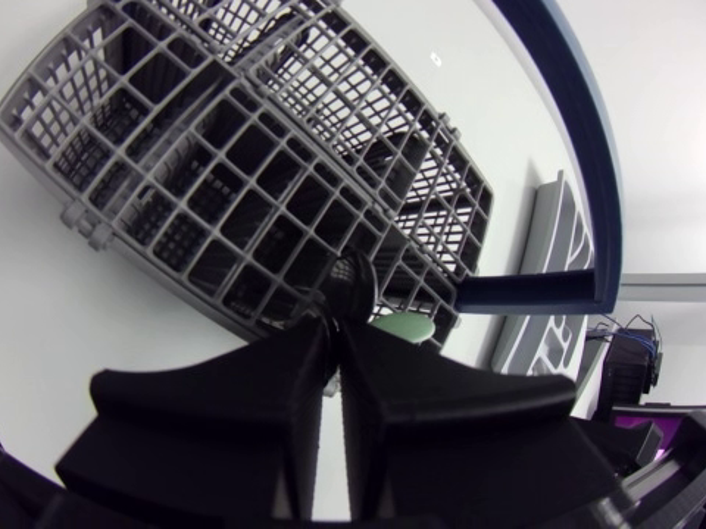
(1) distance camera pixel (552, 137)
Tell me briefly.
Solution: It's about 59.6 cm away.
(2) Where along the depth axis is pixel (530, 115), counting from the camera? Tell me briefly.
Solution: About 52.7 cm.
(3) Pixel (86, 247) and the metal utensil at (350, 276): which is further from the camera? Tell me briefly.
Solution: Probably pixel (86, 247).
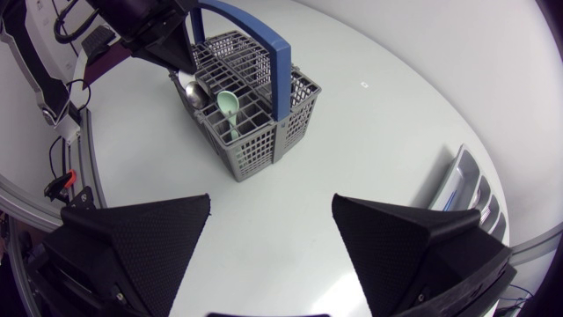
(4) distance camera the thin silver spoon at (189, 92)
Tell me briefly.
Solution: It's about 22.6 cm away.
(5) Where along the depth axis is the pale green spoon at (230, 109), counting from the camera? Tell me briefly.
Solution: About 23.0 cm.
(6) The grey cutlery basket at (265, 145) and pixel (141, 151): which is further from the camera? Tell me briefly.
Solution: Probably pixel (141, 151).
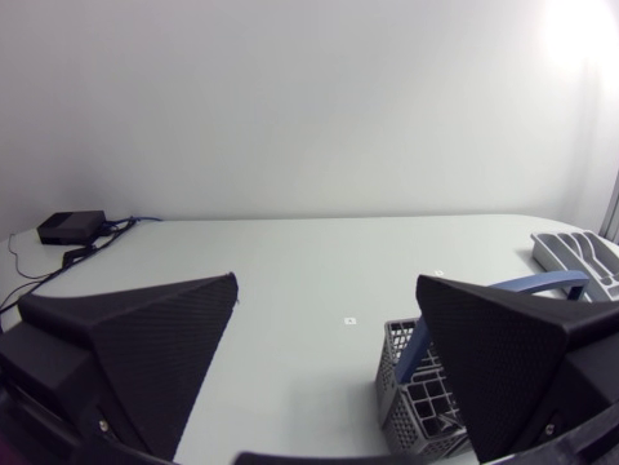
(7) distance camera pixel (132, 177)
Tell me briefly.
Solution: It's about 72.1 cm away.
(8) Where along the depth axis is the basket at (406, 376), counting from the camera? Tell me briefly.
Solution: About 22.7 cm.
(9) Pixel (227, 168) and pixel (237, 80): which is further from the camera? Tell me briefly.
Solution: Probably pixel (227, 168).
